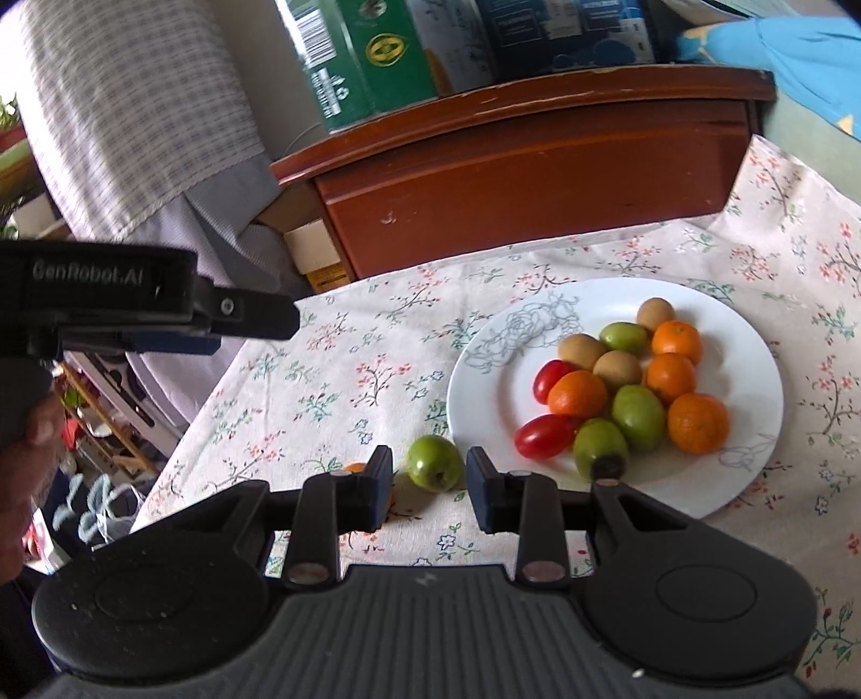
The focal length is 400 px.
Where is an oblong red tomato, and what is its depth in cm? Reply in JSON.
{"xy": [554, 370], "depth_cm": 21.9}
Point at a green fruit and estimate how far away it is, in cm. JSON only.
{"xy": [638, 411], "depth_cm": 17.3}
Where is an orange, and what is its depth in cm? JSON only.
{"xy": [698, 418], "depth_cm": 15.4}
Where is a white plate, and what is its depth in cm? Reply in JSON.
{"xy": [491, 399], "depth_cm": 23.9}
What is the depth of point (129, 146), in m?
0.395
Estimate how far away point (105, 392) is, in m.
0.636
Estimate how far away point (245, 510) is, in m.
0.073
